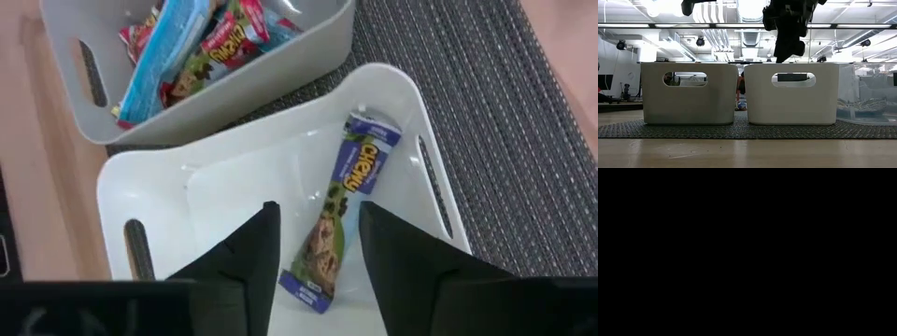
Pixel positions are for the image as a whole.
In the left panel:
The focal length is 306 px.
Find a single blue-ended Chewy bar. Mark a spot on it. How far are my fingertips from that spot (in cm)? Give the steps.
Where the fingertips would meet: at (326, 218), depth ≈ 10.9 cm
Single blue-ended Chewy bar: at (347, 187), depth ≈ 20.1 cm
Forward = object depth - fingertip depth = 20.1 - 10.9 = 9.2 cm
Right of the fingertips ≈ 2.3 cm
Down from the fingertips ≈ -0.5 cm
Distance = sqrt(forward^2 + right^2 + down^2) = sqrt(9.2^2 + 2.3^2 + (-0.5)^2) = 9.5 cm
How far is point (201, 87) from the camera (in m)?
0.23
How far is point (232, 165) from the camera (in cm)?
24.9
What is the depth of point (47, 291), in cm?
3.4
